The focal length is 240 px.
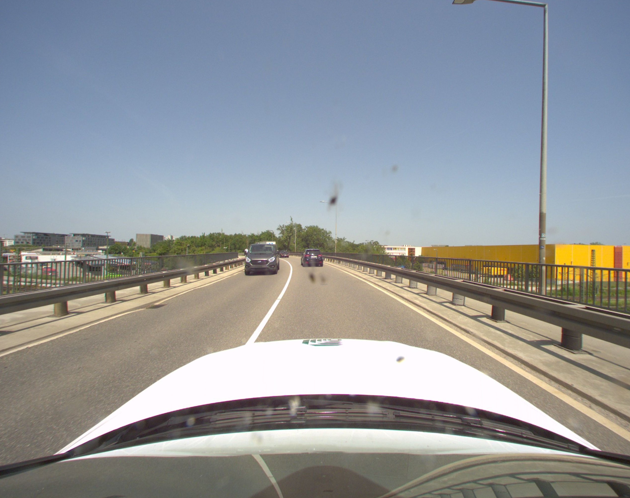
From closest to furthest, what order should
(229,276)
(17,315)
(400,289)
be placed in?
1. (17,315)
2. (400,289)
3. (229,276)

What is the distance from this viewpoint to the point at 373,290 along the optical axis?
8.68 metres

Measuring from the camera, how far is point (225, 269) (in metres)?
17.6

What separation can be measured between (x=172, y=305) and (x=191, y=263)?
1187 cm

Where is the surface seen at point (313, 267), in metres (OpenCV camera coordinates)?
(-0.17, 1.55, 20.47)

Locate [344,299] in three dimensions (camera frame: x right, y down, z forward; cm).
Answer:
(88, 151, 726)

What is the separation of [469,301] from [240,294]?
6.97 metres

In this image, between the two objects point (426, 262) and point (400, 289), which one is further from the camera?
point (426, 262)

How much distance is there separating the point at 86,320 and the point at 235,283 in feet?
20.6

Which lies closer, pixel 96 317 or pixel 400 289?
pixel 96 317

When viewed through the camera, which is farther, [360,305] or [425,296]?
[425,296]

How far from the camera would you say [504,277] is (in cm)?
784

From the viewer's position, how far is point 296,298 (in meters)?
7.60

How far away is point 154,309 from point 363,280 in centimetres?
830

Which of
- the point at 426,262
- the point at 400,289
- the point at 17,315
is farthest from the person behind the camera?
the point at 426,262

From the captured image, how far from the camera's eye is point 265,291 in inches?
356

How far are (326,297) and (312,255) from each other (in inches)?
515

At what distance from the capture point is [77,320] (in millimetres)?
5415

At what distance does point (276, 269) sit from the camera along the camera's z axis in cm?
1617

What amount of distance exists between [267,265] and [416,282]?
9.62m

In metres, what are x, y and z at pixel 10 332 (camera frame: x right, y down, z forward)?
(-5.57, 1.49, 4.51)

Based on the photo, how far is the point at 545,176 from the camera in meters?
6.90

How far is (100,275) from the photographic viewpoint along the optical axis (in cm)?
976
